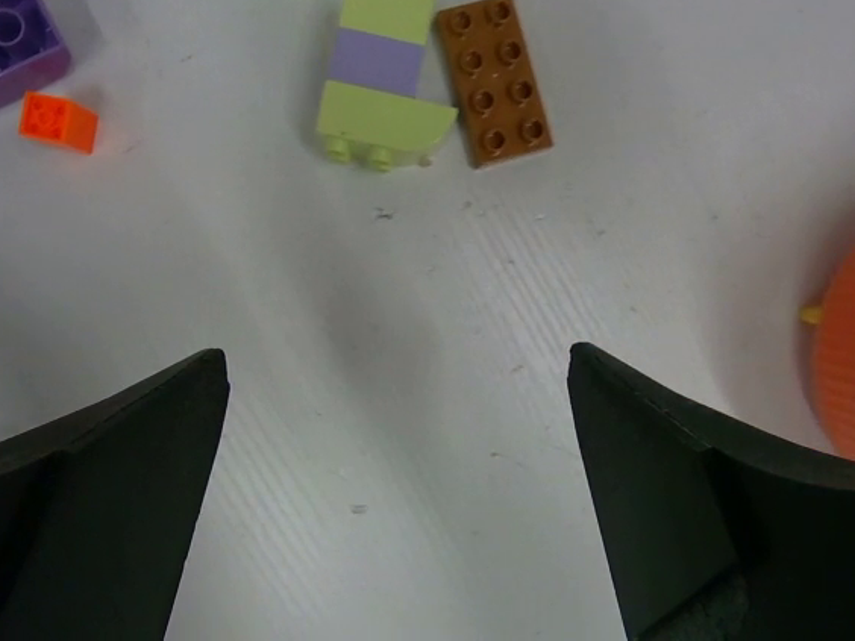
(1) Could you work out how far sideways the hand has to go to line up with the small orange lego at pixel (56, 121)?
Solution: 124 mm left
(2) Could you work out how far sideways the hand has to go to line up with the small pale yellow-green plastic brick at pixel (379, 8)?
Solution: 8 mm left
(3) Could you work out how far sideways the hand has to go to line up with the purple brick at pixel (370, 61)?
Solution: 11 mm left
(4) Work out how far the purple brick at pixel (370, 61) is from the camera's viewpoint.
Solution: roughly 211 mm
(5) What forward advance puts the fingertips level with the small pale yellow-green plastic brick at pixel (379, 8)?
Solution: roughly 128 mm
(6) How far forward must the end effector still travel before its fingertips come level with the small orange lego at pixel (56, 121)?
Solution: roughly 100 mm
